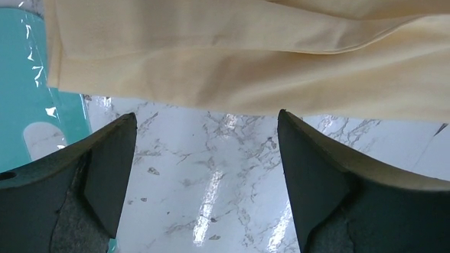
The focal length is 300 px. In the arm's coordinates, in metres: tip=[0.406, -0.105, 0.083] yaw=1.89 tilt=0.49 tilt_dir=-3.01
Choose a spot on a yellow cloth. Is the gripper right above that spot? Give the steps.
Yellow cloth: pixel (243, 5)
Going straight down, the gripper lands at: (197, 71)
Gap right in the picture ≈ 0.030 m
Gap up in the picture ≈ 0.047 m
Picture right, in the arm's axes = (cos(yaw), sin(yaw)) = (cos(1.89), sin(1.89)) = (-0.314, 0.949)
Picture up, in the arm's axes = (-sin(yaw), cos(yaw)) = (-0.949, -0.314)
Move = gap right × picture right + gap up × picture up = 0.030 × (-0.314, 0.949) + 0.047 × (-0.949, -0.314) = (-0.054, 0.014) m
Target = tip + move = (0.406, -0.105) + (-0.054, 0.014) = (0.352, -0.091) m
Length of the move = √((-0.054)² + 0.014²) = 0.056 m
Lined up (within 0.02 m)? 0.056 ≥ 0.02, so no
